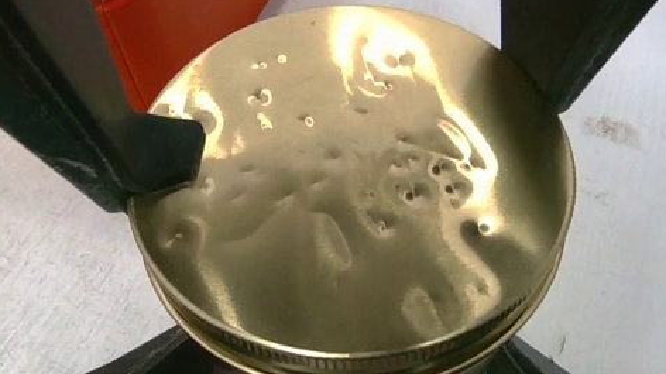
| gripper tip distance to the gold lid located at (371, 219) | 63 millimeters |
